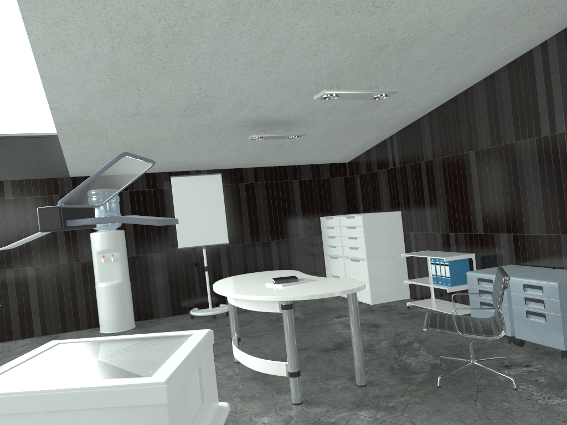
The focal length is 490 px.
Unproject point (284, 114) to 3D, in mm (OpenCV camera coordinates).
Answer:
(15, -1029, 5172)

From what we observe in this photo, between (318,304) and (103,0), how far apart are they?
189 inches

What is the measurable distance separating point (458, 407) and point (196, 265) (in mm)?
4475

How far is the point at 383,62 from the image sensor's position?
4.23m

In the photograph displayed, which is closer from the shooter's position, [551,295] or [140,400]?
[140,400]

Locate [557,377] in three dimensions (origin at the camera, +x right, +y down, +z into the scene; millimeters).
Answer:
(1886, 1135, 3382)

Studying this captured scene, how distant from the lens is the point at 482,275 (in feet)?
14.5

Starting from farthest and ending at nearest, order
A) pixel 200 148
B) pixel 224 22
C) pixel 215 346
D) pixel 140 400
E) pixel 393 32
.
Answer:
pixel 200 148 → pixel 215 346 → pixel 393 32 → pixel 224 22 → pixel 140 400

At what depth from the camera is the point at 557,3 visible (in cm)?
365

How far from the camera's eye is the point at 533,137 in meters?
4.44

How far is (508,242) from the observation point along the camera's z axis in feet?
15.9

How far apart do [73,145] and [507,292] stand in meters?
4.45

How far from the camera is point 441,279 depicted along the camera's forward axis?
17.5 feet

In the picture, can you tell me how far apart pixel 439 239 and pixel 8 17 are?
573 cm

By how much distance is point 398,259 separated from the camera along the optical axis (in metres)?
6.45

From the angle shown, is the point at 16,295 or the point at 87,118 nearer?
the point at 87,118

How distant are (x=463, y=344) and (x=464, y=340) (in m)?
0.12

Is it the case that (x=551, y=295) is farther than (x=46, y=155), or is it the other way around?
(x=46, y=155)

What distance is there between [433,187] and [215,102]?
2.82 m

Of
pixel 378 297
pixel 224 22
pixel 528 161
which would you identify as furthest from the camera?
pixel 378 297

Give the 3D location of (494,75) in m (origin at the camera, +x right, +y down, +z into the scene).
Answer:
(2.07, -1.35, 4.82)

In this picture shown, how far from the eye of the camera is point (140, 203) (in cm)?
662

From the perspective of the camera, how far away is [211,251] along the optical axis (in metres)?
6.93
